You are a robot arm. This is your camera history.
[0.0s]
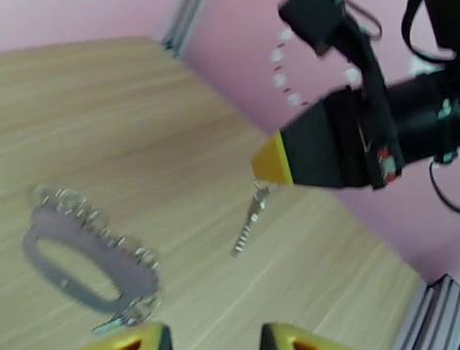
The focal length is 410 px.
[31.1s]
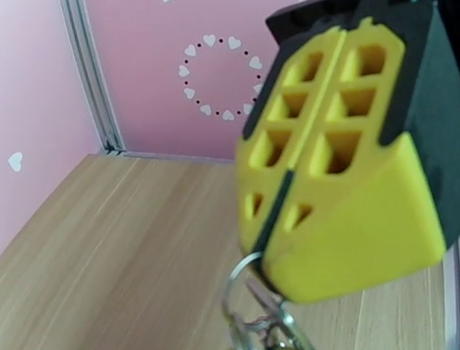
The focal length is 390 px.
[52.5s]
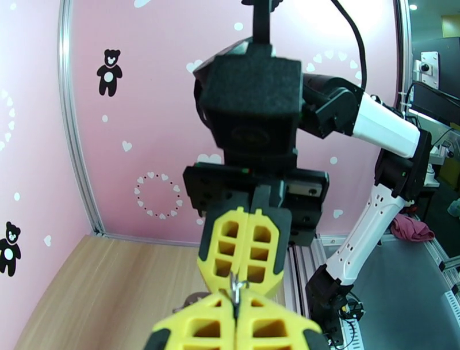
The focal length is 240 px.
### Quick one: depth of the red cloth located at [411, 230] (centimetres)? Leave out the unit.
64.5

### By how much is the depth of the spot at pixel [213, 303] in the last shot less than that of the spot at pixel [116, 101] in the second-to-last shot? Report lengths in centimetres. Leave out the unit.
74.1

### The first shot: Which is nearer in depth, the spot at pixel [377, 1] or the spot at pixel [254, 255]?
spot at pixel [254, 255]

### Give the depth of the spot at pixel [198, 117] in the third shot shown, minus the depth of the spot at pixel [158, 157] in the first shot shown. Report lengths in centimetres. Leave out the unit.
8.8

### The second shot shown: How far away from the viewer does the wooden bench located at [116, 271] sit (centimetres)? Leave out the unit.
52.7

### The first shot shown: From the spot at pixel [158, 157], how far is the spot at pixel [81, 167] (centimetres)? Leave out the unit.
11.1

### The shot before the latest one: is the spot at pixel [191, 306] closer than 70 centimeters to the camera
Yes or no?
yes

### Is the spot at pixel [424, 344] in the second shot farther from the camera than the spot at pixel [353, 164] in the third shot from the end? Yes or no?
yes

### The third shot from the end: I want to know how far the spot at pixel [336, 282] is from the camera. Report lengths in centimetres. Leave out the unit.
50.7

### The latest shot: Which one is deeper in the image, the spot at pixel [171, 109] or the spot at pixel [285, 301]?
spot at pixel [171, 109]

